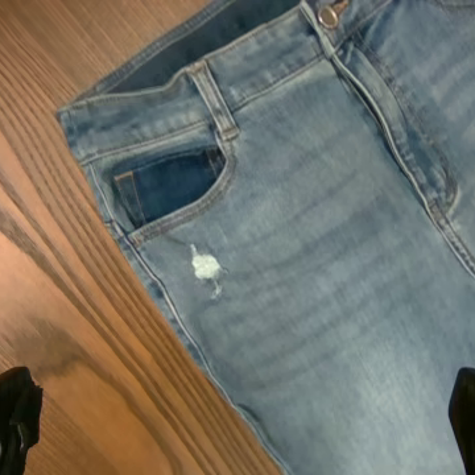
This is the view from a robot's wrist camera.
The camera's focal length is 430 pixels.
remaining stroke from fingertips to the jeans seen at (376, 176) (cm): 24
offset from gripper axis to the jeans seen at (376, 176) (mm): right 97, down 27
